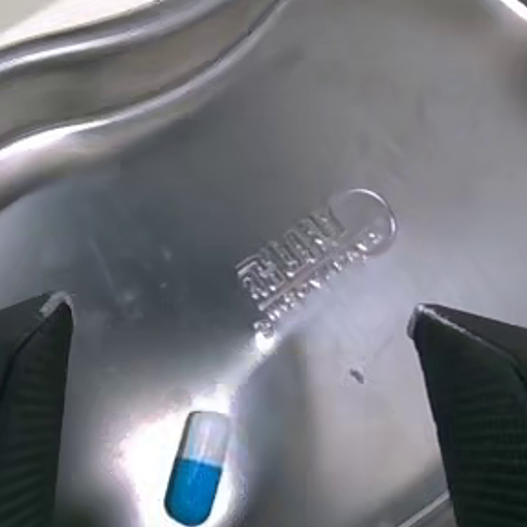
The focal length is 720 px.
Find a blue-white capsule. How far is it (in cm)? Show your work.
Position in the image: (195, 478)
Edges: (183, 524), (211, 412)
Apparent size = √((211 − 183)² + (524 − 412)²) = 115 px
True size ≈ 2.0 cm
Depth = focal length × true size / apparent size = 720 × 2.0 / 115 = 12.5 cm
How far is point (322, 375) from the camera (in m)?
0.140
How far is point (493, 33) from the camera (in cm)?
16.2
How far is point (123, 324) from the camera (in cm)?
13.4
